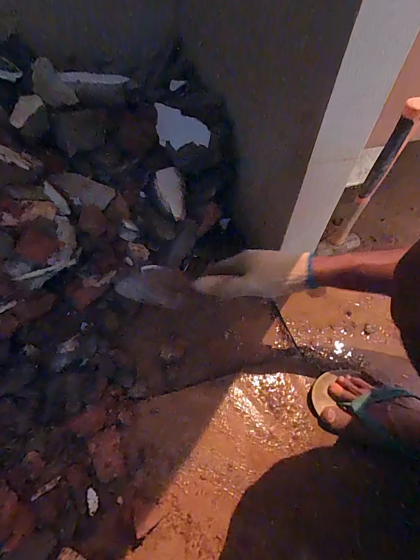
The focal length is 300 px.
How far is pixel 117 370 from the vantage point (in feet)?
1.750

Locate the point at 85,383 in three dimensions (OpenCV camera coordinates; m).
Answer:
(-0.208, 0.172, 0.507)

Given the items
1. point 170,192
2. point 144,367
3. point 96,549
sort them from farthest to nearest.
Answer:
1. point 170,192
2. point 144,367
3. point 96,549

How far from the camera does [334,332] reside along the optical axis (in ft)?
1.973

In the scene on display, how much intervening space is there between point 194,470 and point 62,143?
1.894ft

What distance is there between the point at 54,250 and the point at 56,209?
0.266 ft

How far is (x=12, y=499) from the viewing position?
408 mm

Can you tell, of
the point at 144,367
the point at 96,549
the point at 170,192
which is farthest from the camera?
the point at 170,192

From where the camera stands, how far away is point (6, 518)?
39.8 centimetres

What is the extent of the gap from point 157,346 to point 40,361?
196mm

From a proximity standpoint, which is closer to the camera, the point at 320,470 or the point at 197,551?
the point at 197,551

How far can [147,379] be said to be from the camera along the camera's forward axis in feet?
1.749

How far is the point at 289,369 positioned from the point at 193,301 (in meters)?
0.231

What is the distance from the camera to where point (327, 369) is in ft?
1.833

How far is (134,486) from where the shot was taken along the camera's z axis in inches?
17.47

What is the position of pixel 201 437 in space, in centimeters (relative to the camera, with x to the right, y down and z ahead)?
(-1.4, 25.3, 48.9)

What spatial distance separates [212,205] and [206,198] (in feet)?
0.064

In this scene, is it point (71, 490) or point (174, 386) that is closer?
point (71, 490)

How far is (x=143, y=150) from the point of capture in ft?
1.932

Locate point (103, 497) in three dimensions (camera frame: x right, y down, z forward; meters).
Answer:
(-0.151, 0.309, 0.432)

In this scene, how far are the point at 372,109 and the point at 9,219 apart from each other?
71.0cm

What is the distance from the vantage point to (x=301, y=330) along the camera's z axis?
24.02 inches
